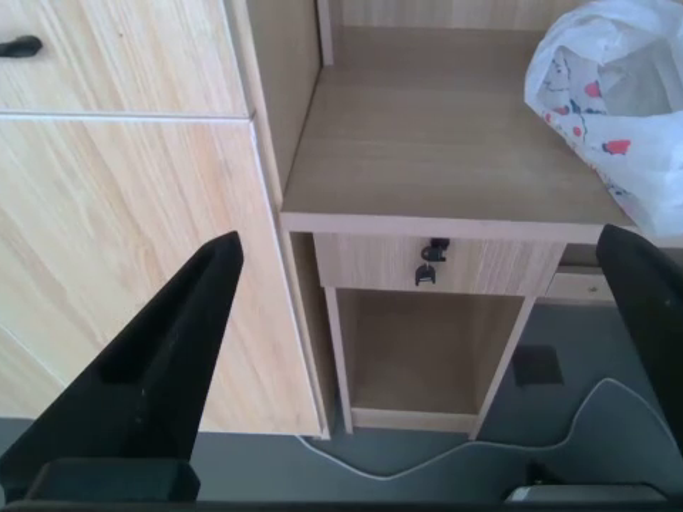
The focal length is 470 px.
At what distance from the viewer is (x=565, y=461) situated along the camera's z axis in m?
0.94

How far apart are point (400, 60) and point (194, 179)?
0.39 meters

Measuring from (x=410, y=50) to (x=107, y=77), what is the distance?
46.6cm

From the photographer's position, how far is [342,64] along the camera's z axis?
0.70 m

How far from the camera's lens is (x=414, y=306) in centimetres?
108.2

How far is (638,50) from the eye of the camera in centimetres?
59.6

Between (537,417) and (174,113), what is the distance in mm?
950

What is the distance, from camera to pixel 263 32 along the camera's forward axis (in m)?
0.41

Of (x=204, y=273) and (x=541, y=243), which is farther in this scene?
(x=541, y=243)

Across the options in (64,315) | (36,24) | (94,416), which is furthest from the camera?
(64,315)

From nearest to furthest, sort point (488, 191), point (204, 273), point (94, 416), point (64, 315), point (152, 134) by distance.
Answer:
point (94, 416), point (204, 273), point (152, 134), point (488, 191), point (64, 315)

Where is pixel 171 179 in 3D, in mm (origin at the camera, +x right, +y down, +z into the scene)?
(-168, -75, 480)

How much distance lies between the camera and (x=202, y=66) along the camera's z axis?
0.39 meters

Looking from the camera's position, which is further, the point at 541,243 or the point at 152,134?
the point at 541,243

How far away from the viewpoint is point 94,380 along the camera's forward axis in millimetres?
85

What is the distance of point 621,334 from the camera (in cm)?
110.8

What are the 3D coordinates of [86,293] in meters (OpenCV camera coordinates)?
(-0.334, 0.050, 0.635)

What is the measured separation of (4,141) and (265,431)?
0.68m

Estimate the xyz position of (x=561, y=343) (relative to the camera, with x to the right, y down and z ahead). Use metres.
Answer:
(0.537, 0.215, 1.103)

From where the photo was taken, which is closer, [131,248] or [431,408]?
[131,248]

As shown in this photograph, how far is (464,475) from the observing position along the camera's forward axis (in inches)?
37.23

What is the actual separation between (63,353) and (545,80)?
0.81 m

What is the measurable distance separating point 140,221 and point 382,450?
0.72m
